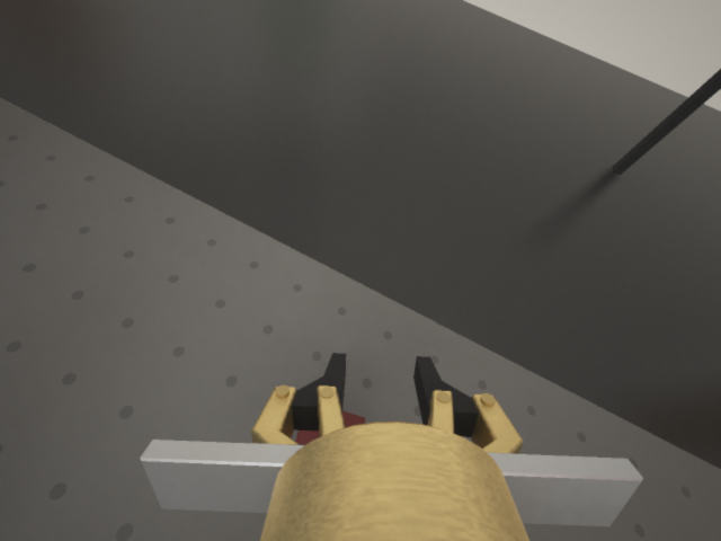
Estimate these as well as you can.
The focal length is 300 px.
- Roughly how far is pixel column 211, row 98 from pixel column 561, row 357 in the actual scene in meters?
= 1.83
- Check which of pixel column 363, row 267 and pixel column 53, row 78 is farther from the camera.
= pixel column 53, row 78
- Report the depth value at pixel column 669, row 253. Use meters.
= 1.51
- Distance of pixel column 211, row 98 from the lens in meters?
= 1.40
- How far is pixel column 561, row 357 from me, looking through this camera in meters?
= 1.04
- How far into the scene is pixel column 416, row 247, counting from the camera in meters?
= 1.17
